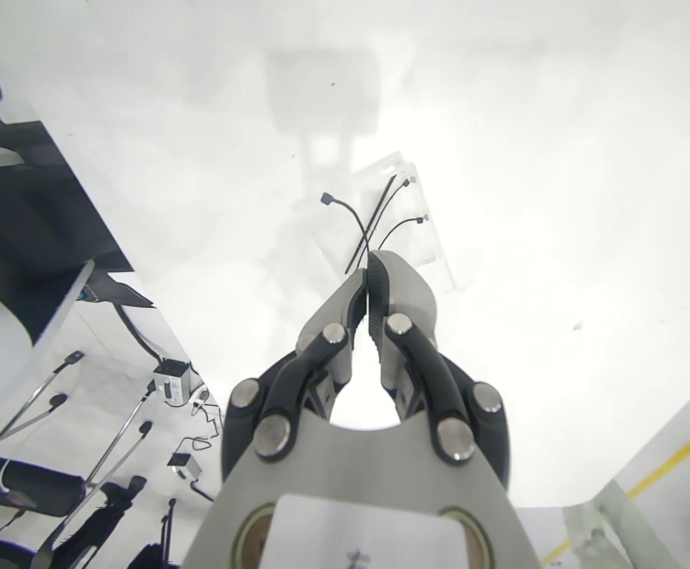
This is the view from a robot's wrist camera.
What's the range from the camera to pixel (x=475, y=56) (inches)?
Around 5.5 inches.

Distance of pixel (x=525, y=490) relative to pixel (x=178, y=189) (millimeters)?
Around 650 millimeters.

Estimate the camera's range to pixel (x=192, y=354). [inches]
Around 10.5 inches.

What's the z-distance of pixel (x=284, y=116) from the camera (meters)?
Around 0.157 meters.

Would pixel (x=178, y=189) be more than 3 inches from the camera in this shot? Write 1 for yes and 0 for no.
1

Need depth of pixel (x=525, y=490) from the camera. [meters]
Around 0.413 meters.

